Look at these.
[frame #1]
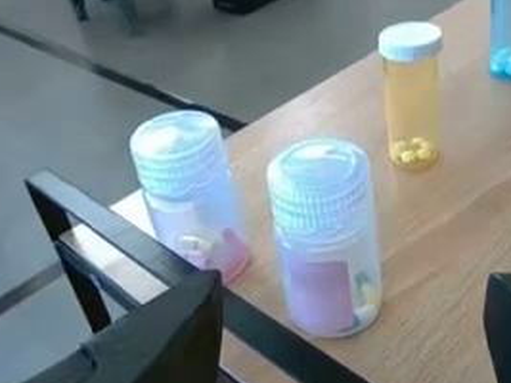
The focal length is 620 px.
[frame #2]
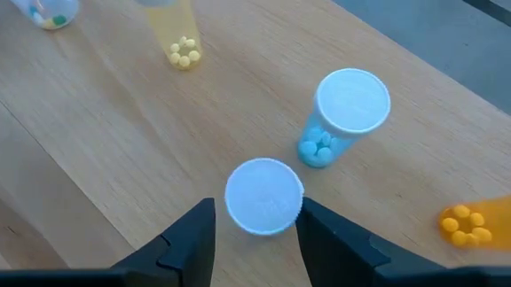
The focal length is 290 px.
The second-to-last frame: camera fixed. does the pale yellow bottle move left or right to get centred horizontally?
Left.

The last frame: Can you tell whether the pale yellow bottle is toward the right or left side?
Left.

